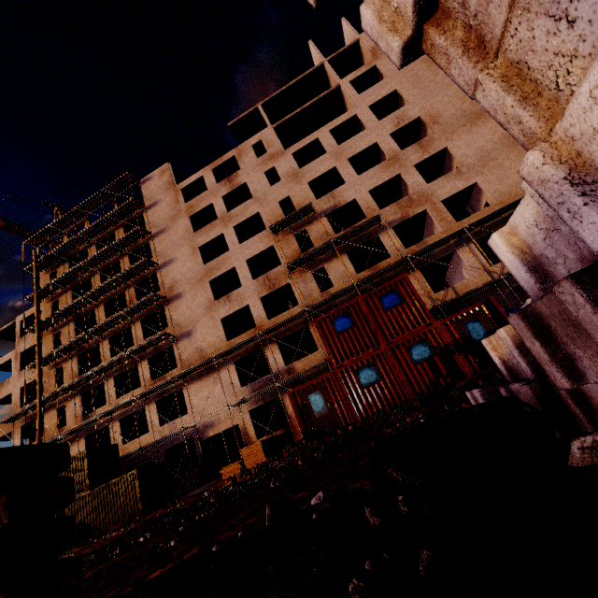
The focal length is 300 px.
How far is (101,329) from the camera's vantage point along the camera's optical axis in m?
28.8

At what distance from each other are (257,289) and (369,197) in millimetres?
12024

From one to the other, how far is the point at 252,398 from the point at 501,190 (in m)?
23.6

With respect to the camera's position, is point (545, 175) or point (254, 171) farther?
point (254, 171)

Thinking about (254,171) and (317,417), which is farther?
(254,171)

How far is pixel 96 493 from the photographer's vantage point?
18812mm

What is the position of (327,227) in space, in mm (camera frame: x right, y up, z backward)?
(2387, 5988, -25047)

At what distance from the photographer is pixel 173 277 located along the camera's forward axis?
28906 mm

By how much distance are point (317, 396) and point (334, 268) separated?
1245cm

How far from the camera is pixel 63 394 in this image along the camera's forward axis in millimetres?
28688

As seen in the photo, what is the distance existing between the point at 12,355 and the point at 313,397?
3796 cm

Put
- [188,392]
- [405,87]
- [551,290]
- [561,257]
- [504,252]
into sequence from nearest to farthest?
[551,290] < [561,257] < [504,252] < [188,392] < [405,87]

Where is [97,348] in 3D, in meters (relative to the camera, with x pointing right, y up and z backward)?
(-21.09, -5.14, -31.31)

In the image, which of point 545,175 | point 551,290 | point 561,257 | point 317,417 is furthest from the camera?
point 317,417

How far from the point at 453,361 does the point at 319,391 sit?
5.84 metres

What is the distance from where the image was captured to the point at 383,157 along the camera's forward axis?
27812 millimetres

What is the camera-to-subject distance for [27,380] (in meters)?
31.3

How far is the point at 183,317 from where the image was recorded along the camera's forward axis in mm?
27203

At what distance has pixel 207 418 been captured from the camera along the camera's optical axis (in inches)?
932

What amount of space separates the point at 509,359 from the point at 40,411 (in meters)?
35.5

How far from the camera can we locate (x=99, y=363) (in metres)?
32.4

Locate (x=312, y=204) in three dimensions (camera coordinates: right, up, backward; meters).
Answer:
(1.09, 7.64, -24.08)

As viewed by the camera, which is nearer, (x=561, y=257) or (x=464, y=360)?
(x=561, y=257)
